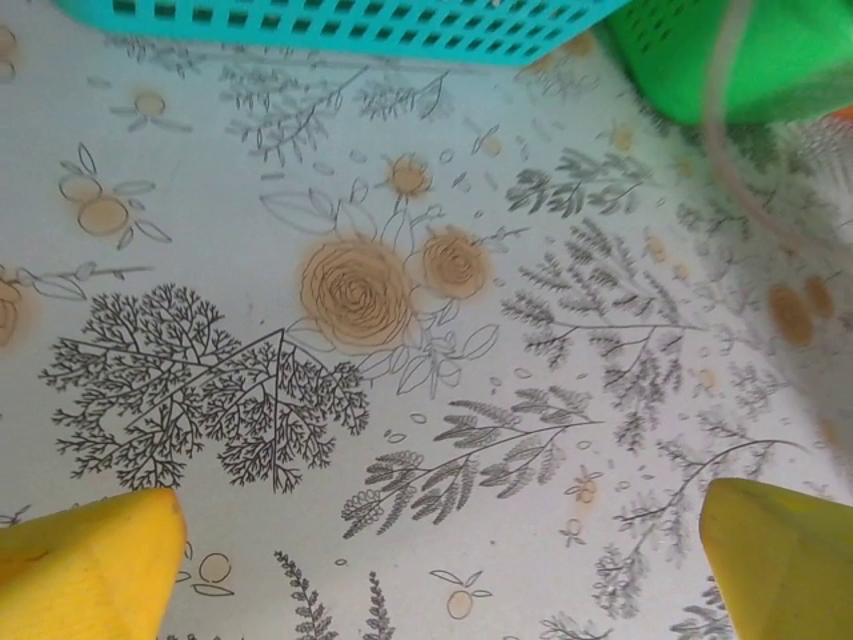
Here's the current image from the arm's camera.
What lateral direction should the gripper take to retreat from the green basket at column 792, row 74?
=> Left.
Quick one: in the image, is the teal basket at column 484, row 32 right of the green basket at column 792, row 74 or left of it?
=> Left.
